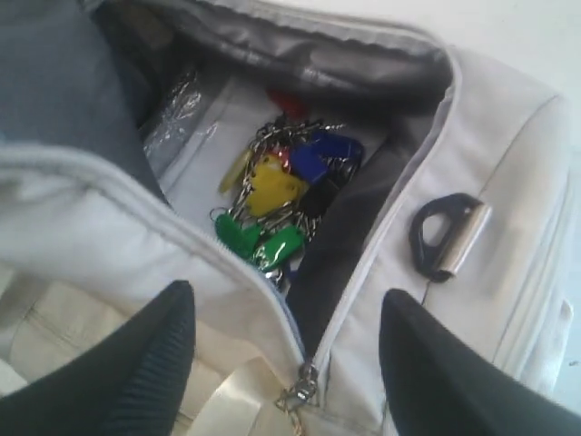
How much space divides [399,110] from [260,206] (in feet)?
0.464

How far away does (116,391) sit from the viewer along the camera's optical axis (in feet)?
0.226

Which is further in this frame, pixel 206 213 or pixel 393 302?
pixel 206 213

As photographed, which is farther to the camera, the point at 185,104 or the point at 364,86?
the point at 185,104

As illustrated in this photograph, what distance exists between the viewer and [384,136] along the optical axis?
396 mm

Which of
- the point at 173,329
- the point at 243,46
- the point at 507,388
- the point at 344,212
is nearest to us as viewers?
the point at 507,388

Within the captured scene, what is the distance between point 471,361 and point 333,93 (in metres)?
0.323

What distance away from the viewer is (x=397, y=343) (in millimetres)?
103

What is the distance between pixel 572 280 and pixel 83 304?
0.400 meters

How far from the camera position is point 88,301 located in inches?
14.48

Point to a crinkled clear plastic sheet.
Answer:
[177, 113]

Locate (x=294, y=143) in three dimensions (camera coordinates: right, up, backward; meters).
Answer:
(0.005, 0.050, -0.402)

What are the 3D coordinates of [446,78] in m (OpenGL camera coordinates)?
(0.106, 0.081, -0.304)

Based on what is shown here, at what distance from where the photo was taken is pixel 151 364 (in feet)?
0.278

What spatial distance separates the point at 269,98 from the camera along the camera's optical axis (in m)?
0.439

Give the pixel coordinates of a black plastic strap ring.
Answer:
(431, 238)

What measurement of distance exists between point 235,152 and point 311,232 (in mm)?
114

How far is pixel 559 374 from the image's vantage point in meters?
0.345

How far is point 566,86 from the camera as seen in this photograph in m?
0.452
